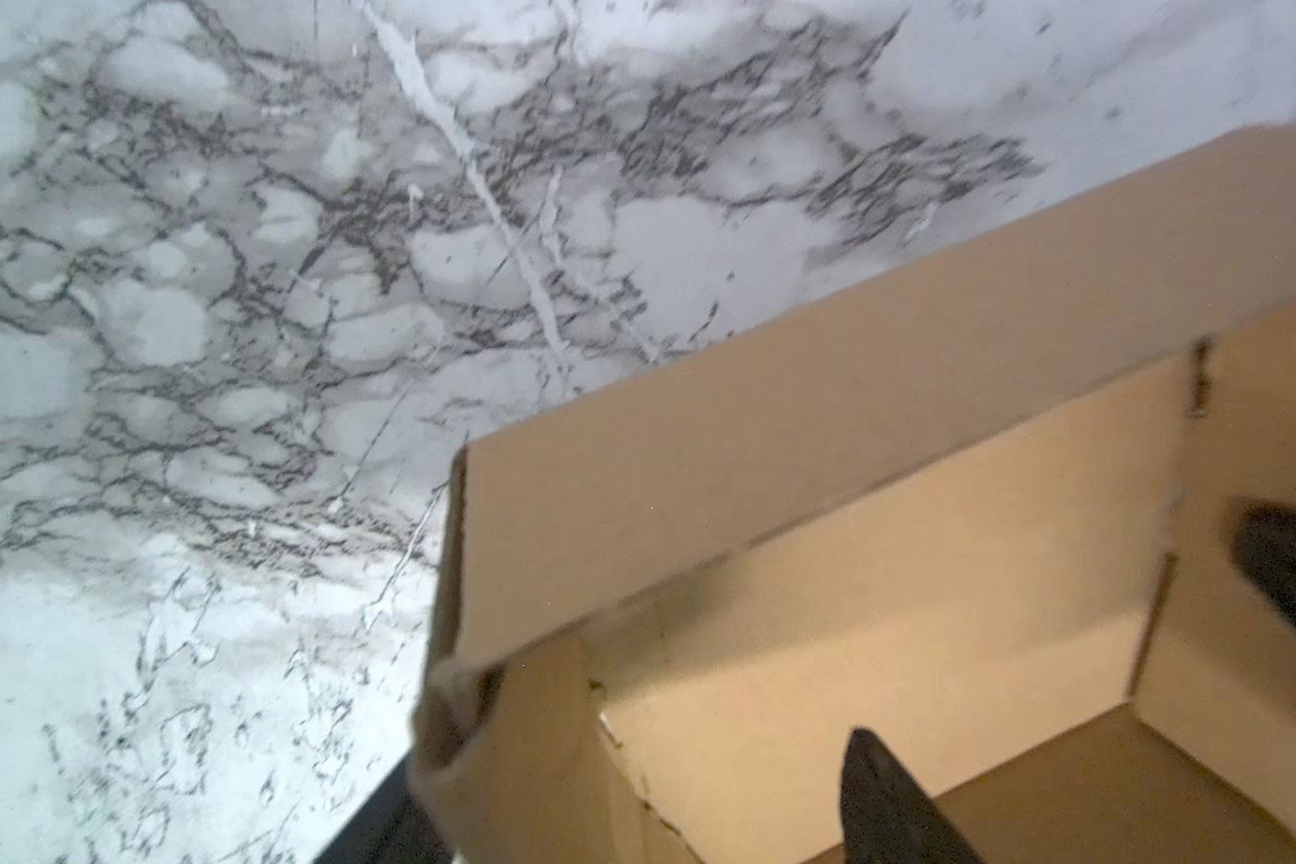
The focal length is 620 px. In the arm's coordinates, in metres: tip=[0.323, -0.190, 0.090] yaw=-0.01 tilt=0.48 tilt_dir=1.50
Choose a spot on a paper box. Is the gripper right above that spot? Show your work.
Paper box: at (681, 634)
Where the gripper would land: (631, 680)
Offset right in the image ~ 0.010 m
Offset up in the image ~ 0.009 m
Image right, in the arm's axes = (cos(yaw), sin(yaw)) = (cos(-0.01), sin(-0.01)) = (1.000, -0.010)
Image up, in the arm's axes = (-sin(yaw), cos(yaw)) = (0.010, 1.000)
Move = offset right * image right + offset up * image up = 0.010 * (1.000, -0.010) + 0.009 * (0.010, 1.000) = (0.010, 0.009) m
Target = tip + move = (0.323, -0.190) + (0.010, 0.009) = (0.333, -0.181) m
Length of the move = sqrt(0.010**2 + 0.009**2) = 0.013 m
Lined up (within 0.02 m)? 0.013 < 0.02, so yes
